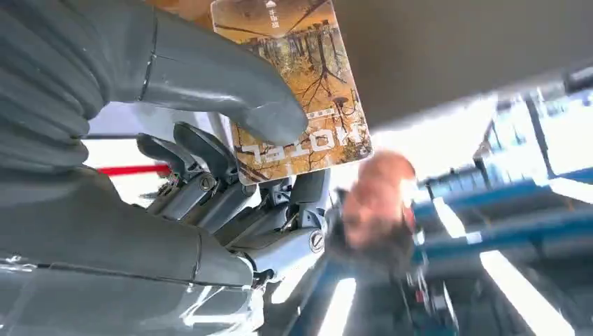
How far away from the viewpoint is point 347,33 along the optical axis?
0.301 metres

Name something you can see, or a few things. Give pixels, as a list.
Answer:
- autumn-coloured plastic hotel card (297, 91)
